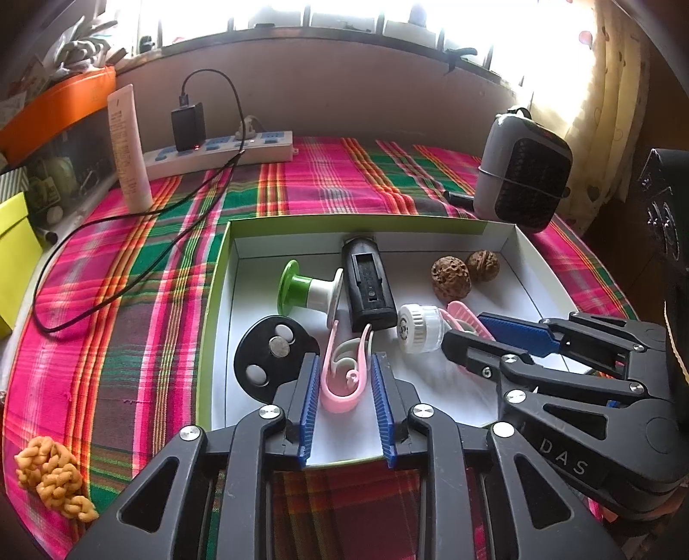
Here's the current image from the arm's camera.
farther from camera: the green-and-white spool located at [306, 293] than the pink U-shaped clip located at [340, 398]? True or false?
true
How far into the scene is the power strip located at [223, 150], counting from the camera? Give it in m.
about 0.284 m
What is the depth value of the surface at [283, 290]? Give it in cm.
about 13.3 cm
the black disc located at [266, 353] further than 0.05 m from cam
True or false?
true
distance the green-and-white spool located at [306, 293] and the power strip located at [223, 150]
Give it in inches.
about 10.8 in
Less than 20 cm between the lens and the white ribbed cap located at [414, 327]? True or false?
true
